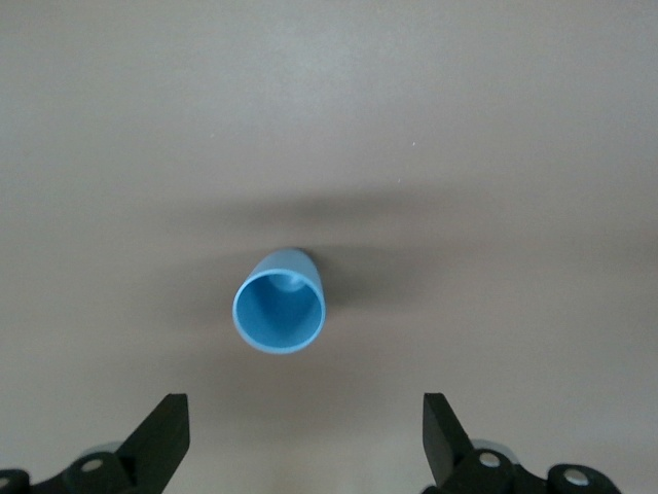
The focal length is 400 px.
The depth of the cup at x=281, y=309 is 0.422m.
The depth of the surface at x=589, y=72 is 0.377m.
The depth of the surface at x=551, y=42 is 0.368m.
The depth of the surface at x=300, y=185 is 0.405m.
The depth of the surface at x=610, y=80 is 0.380m.
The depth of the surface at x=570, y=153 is 0.402m.
